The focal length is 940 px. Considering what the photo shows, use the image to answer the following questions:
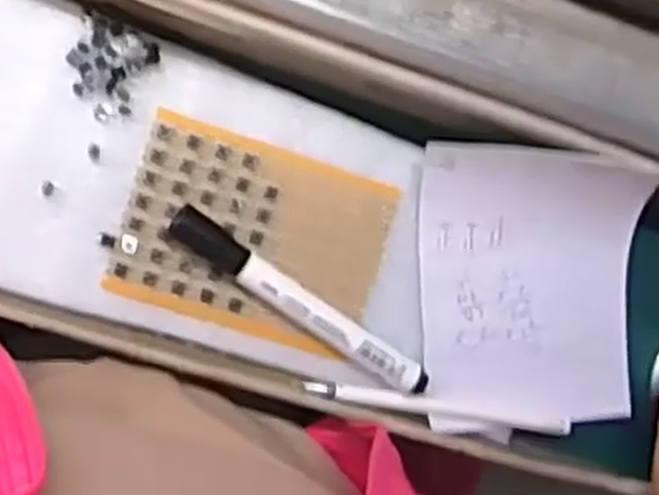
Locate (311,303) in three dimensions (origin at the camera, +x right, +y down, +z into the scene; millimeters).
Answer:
(-9, 25, 431)

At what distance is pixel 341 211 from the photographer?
451 millimetres

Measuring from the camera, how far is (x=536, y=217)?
18.50 inches

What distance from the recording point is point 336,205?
1.477 ft

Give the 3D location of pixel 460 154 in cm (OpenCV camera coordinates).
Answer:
(6.0, -4.4, 44.7)

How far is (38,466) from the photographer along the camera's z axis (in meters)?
0.297

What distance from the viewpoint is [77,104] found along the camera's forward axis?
16.36 inches

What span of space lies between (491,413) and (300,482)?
115 mm

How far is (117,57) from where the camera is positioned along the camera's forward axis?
41.8 centimetres

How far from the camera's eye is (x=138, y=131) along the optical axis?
1.390 ft

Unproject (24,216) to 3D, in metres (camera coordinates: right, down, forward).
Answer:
(-0.137, -0.014, 0.413)

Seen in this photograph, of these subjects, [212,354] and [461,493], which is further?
[461,493]

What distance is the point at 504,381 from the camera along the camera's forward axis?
474 millimetres

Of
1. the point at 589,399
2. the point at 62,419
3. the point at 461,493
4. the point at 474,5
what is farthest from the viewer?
the point at 461,493

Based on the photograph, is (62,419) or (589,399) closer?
(62,419)

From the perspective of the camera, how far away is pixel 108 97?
41.9 cm

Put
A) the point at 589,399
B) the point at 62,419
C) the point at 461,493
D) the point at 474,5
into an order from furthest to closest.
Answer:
1. the point at 461,493
2. the point at 589,399
3. the point at 474,5
4. the point at 62,419

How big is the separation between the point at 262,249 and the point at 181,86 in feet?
0.278

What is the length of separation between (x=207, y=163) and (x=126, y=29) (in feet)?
0.233

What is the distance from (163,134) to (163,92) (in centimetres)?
2.0

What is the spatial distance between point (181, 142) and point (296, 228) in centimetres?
6.8

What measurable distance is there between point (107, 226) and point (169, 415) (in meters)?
0.090
